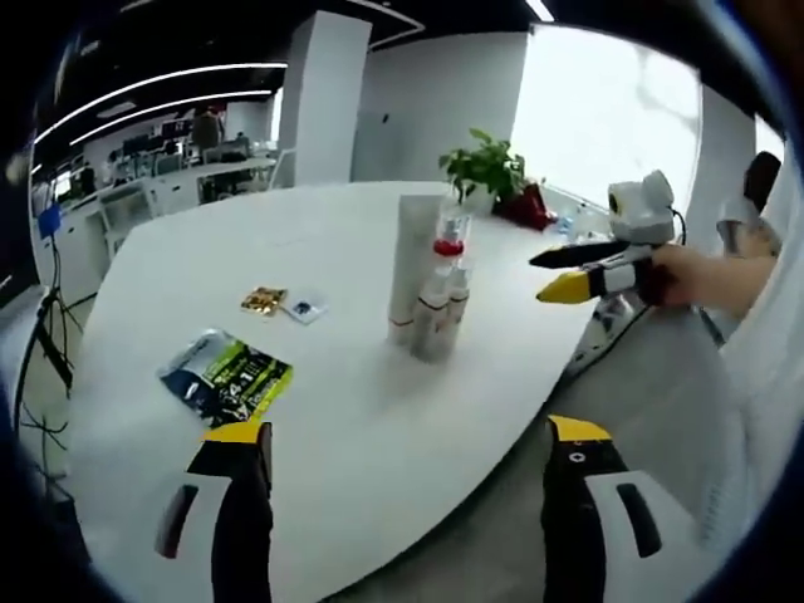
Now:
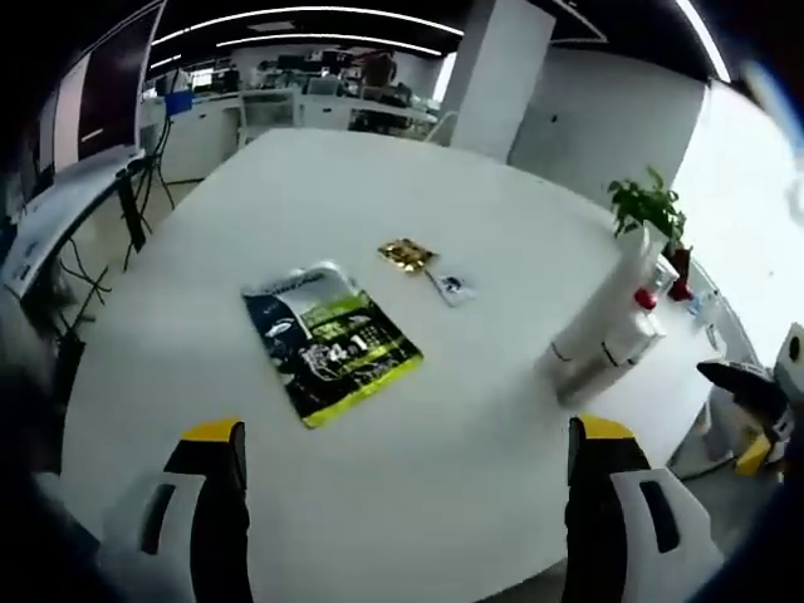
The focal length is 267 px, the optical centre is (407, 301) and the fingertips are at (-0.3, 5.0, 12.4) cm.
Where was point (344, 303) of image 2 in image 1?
[228, 354]
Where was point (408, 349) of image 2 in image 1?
[282, 367]
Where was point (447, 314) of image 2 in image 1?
[305, 331]
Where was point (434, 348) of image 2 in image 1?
[298, 358]
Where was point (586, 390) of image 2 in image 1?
[434, 339]
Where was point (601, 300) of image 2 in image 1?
[403, 266]
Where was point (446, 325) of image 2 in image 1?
[306, 339]
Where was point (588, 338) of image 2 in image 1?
[411, 299]
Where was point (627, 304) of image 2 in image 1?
[431, 259]
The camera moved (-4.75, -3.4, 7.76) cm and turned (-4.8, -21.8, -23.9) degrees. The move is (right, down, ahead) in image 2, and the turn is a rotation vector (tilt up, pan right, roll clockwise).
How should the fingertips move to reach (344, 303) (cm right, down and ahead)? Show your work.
Same point in image 1: (228, 354)
Lens distortion: too large to triangulate
Estimated depth ≈ 25.9 cm
Right of the camera ≈ -6.3 cm
Down from the camera ≈ 0.2 cm
Offset = (right, down, depth) − fingertips = (-6.3, 0.2, 25.9) − (-0.3, 5.0, 12.4) = (-6.0, -4.8, 13.5) cm
Would closing now pinch that exact spot? no
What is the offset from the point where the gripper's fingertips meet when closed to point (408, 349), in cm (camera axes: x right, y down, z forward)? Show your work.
Same point in image 1: (282, 367)
Lens distortion: small
With the camera's turn undone = (282, 367) rotated by (4.8, 21.8, 23.9) degrees = (380, 308)
Shift in y = 308 − 349 = -41 px
Pixels from centre = 308 − 301 = 7 px
Depth = (focal length × move down − pixels from centre × move ahead) / shift = (267 × (-3.4) − 7 × 7.76) / (-41) = (-907.8 − 54.32) / (-41) = -962.12 / (-41) = 23.5 cm
Right of the camera = (x − centre x) × depth / focal length = (408 − 407) × 23.5 / 267 = 0.1 cm
Down from the camera = (y − centre y) × depth / focal length = (349 − 301) × 23.5 / 267 = 4.2 cm
Offset = (right, down, depth) − fingertips = (0.1, 4.2, 23.5) − (-0.3, 5.0, 12.4) = (0.4, -0.8, 11.1) cm
Would closing now pinch that exact spot? no
